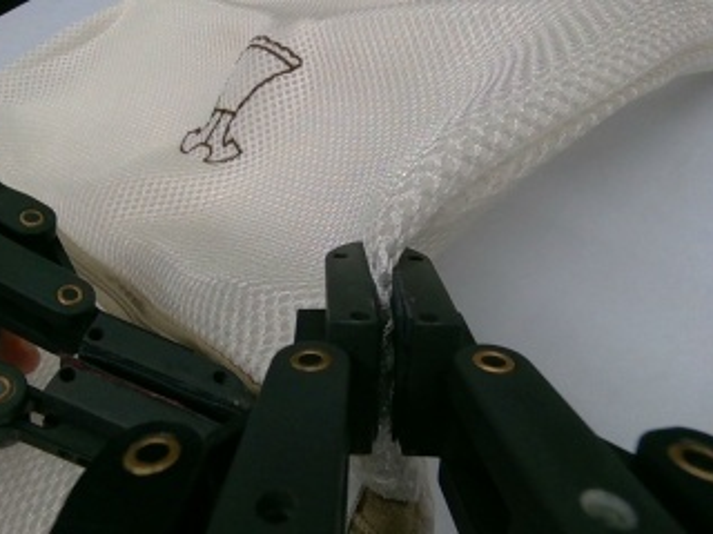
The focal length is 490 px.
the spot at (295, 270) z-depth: 7.4 in
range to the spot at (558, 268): 6.8 in
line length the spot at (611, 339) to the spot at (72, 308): 6.2 in
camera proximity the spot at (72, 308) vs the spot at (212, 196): the spot at (72, 308)
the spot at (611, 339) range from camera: 6.1 in
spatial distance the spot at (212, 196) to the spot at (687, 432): 7.8 in
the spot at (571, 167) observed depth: 8.0 in
